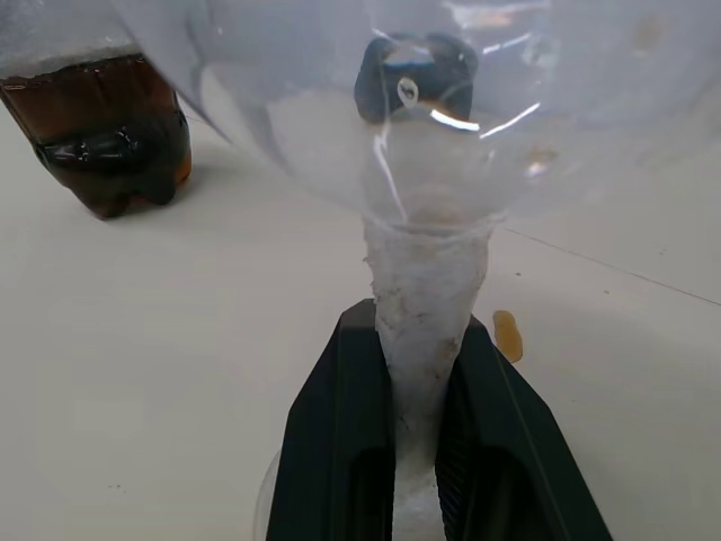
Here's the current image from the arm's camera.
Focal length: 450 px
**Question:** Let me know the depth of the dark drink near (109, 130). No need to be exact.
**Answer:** Close to 20 cm.

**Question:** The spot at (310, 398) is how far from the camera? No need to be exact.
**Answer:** It's roughly 6 cm from the lens.

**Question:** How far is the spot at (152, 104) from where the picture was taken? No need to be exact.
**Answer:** I'd estimate 20 cm.

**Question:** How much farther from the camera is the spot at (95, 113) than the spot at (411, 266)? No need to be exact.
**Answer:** That's about 14 cm.

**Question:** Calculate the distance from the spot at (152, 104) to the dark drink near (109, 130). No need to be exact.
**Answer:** Around 2 cm, point to point.

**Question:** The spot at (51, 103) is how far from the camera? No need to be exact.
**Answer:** Maybe 19 cm.

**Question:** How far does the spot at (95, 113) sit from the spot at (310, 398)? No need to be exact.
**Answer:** About 19 cm.

